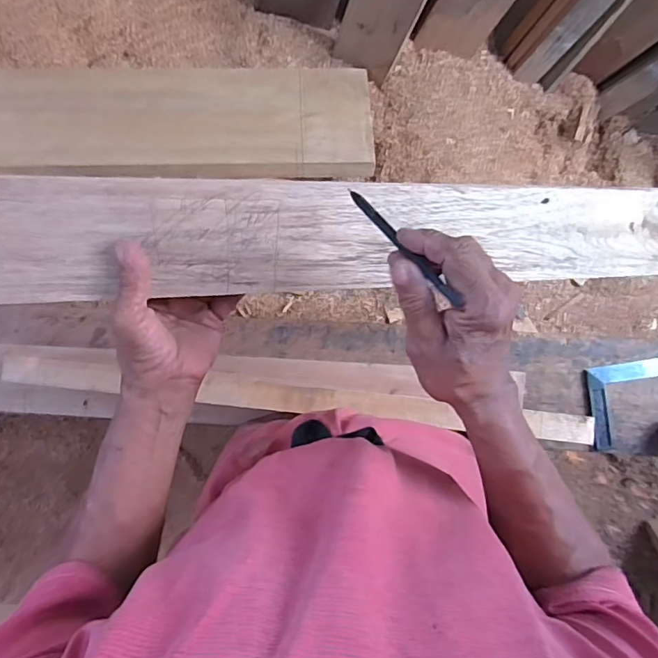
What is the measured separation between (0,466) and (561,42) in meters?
1.737

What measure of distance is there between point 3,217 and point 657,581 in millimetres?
1536

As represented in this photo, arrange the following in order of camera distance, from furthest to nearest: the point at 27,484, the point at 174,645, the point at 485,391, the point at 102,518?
1. the point at 27,484
2. the point at 102,518
3. the point at 485,391
4. the point at 174,645

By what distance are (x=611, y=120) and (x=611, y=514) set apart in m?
0.965

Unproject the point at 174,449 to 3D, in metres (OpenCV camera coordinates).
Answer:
(-0.136, 0.107, 0.437)

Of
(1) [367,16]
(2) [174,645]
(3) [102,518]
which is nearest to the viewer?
(2) [174,645]

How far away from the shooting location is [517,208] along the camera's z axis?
0.488 m

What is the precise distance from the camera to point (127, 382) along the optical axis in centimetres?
41.3

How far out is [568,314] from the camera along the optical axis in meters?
1.027

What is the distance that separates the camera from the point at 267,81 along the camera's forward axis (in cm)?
90.1

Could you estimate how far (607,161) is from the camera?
3.497 ft

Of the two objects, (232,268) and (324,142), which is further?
(324,142)

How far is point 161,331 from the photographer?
1.337ft

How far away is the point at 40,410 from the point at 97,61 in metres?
0.615

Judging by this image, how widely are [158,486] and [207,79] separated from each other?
0.753 meters

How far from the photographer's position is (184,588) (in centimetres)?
27.1

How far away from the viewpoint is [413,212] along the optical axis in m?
0.456

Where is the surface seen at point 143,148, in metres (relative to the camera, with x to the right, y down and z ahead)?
(-0.310, -0.299, 0.861)

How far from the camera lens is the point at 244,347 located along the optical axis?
833 mm

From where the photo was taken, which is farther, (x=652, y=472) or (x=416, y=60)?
(x=652, y=472)

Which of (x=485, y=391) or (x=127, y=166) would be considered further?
(x=127, y=166)

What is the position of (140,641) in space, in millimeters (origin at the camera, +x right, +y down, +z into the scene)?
(-93, 154, 238)

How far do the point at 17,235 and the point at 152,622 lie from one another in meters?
0.287
